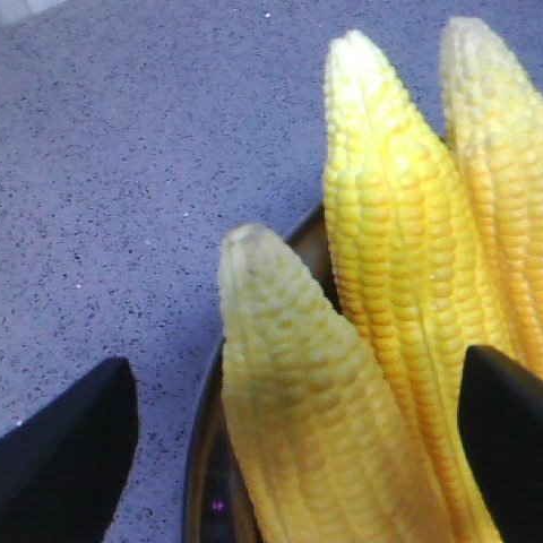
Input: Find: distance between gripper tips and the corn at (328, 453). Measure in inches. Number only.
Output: 0.7
